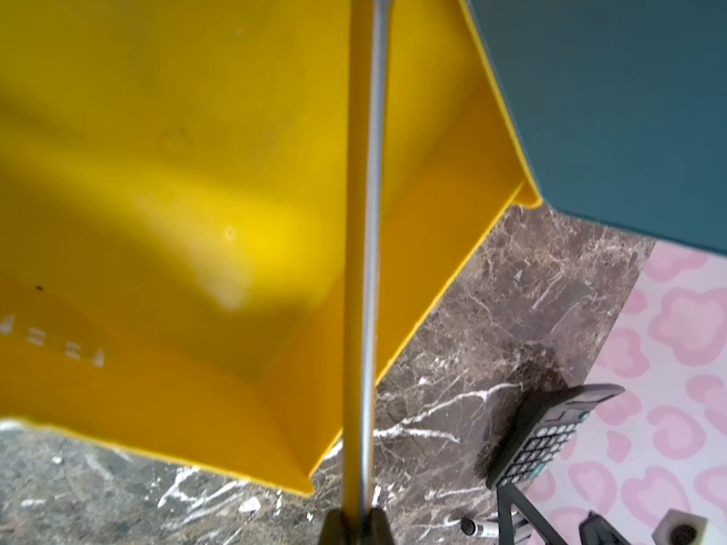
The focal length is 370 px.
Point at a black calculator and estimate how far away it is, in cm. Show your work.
Pixel: (554, 436)
Edges: (485, 480), (585, 384)
Apparent size = sqrt((585 - 485)**2 + (480 - 384)**2) = 139 px
Real size ~ 13.7 cm
Distance = focal length * real size / apparent size = 370 * 13.7 / 139 = 36.5 cm
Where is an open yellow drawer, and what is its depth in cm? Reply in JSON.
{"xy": [70, 189], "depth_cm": 12.0}
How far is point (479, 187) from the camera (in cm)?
14.8
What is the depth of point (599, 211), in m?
0.11
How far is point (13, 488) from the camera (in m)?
0.15
